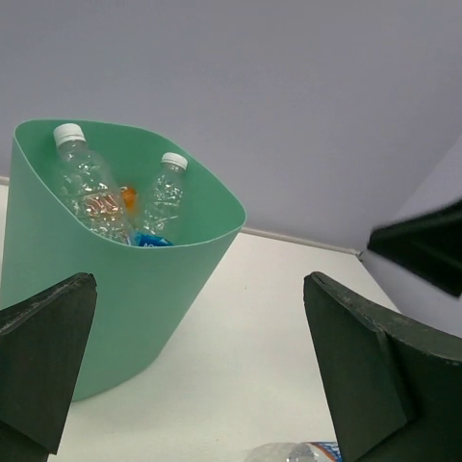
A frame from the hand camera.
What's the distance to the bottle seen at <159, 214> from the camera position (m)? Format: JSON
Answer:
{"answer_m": 0.453}
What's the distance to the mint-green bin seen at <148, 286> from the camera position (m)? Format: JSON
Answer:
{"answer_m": 0.329}
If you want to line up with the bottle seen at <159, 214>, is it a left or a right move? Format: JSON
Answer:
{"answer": "left"}
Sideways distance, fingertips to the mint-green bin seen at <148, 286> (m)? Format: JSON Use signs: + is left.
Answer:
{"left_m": 0.051}
